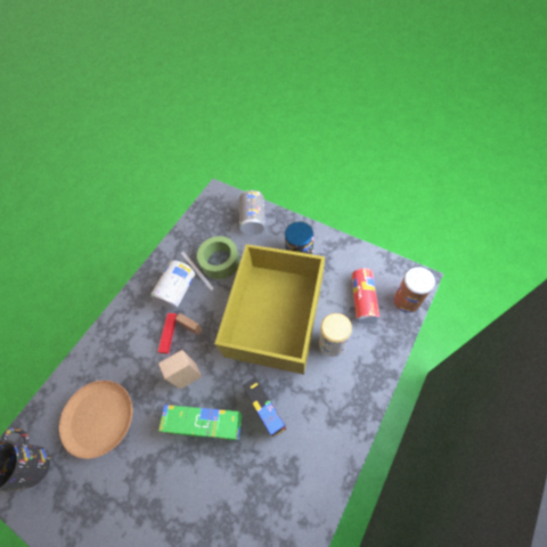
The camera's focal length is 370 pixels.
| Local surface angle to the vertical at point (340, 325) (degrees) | 90 |
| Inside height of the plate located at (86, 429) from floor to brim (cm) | 1.8 |
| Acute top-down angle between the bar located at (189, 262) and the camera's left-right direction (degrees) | 51 |
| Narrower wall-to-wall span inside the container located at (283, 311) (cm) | 18.5 |
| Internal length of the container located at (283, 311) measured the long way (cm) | 25.0 |
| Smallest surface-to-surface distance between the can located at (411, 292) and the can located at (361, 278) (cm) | 4.8 |
